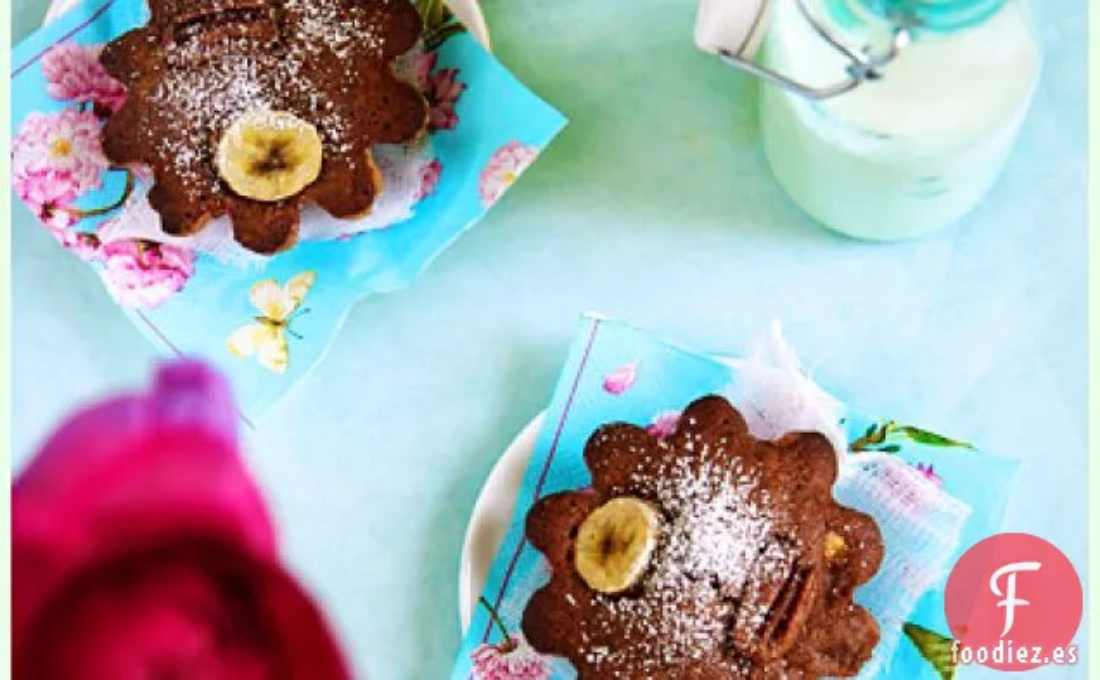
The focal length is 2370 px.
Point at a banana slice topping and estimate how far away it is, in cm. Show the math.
Position in the image: (268, 154)
Opposite edges: (217, 160), (322, 151)
Size in pixels = sqrt((322 - 217)^2 + (160 - 151)^2) = 105 px
Real size ≈ 3.0 cm
Distance from the camera = focal length * real size / size in pixels = 2370 * 3.0 / 105 = 67.7 cm
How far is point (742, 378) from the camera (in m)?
0.68
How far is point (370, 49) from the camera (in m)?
0.68
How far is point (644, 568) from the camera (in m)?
0.65
